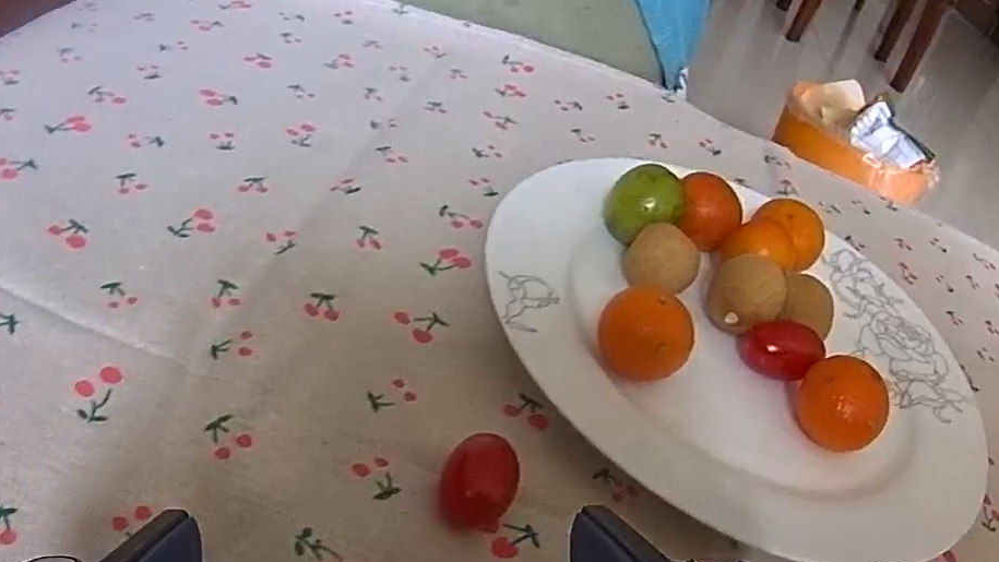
The width across the red cherry tomato near (478, 480) works out to 19 mm.
The camera is separated from the orange fruit near (642, 327) by 235 mm.
Depth-wise, of the white plate and the red cherry tomato near (478, 480), the nearer is the red cherry tomato.
